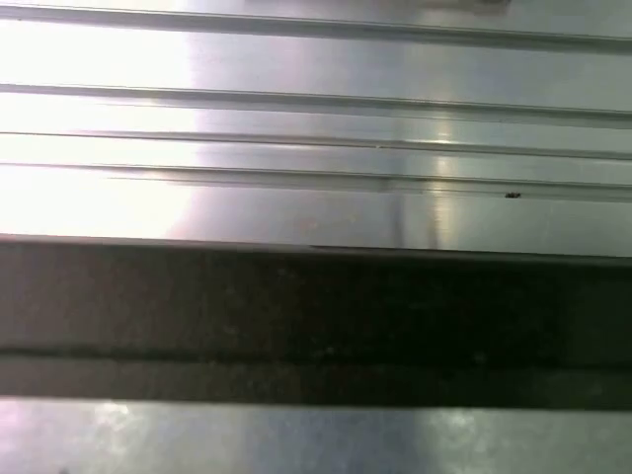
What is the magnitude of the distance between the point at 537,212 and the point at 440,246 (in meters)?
0.06

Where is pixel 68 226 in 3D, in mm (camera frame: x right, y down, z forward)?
(-129, -8, 204)

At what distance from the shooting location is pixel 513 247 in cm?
21.2

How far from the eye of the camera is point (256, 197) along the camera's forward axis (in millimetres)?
210

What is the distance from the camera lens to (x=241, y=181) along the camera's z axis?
20.9 cm

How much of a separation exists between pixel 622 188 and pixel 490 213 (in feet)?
0.25

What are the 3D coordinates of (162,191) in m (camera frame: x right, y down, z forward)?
(-0.080, -0.026, 0.207)

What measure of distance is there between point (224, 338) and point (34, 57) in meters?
0.17

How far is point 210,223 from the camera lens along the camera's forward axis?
207 mm

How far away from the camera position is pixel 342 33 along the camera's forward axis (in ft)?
0.67

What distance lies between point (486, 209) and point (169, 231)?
171 mm

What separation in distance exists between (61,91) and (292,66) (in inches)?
4.75

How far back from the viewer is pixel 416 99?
0.21 meters

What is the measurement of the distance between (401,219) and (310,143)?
0.208 feet

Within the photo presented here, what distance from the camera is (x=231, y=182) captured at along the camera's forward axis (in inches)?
8.23

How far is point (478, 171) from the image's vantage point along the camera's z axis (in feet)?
0.70

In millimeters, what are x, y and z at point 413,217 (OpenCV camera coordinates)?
(54, -13, 212)

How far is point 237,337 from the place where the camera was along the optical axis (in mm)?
197
